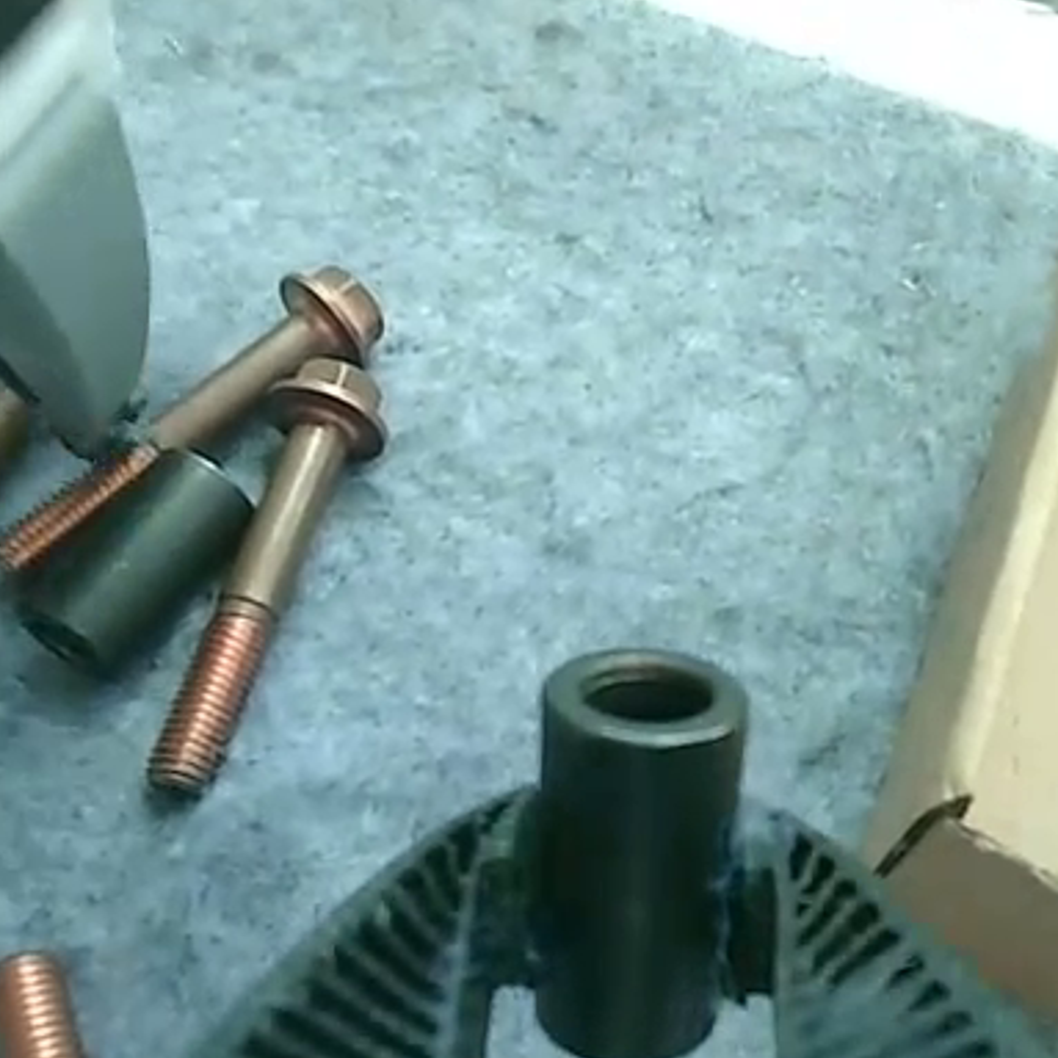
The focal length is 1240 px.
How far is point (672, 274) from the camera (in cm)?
25.0
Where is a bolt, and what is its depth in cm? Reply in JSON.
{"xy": [327, 410], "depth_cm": 20.6}
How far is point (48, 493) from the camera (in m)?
0.206
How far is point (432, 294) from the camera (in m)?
0.239
